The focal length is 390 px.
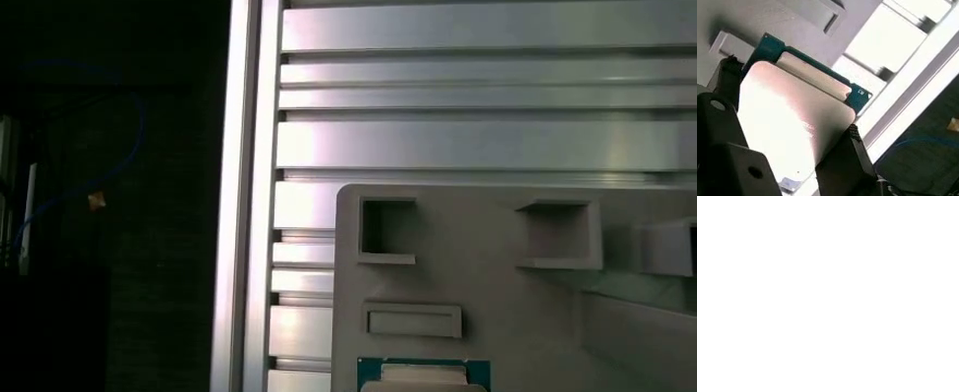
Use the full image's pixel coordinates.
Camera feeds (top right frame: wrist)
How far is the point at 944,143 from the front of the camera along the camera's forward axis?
4.384ft

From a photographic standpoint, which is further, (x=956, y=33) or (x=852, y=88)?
(x=956, y=33)

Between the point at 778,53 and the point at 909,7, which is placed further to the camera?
the point at 909,7

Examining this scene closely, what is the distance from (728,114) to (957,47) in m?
0.20

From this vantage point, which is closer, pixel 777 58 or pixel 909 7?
pixel 777 58

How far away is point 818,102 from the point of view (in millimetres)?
151

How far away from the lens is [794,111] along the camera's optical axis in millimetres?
150

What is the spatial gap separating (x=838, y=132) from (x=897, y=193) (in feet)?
0.12

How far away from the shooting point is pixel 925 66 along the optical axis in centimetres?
27.4

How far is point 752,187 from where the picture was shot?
8.1cm

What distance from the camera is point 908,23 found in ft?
0.85

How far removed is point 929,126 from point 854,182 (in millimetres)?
1207

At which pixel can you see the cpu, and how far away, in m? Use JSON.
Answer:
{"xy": [793, 106], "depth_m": 0.149}

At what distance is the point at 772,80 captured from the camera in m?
0.15

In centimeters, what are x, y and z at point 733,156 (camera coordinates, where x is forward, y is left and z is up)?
(8.8, 2.2, -1.3)

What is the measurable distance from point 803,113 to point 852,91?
23 mm

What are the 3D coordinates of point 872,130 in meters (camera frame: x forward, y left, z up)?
(0.293, -0.031, -0.024)

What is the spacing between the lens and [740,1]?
0.23 meters
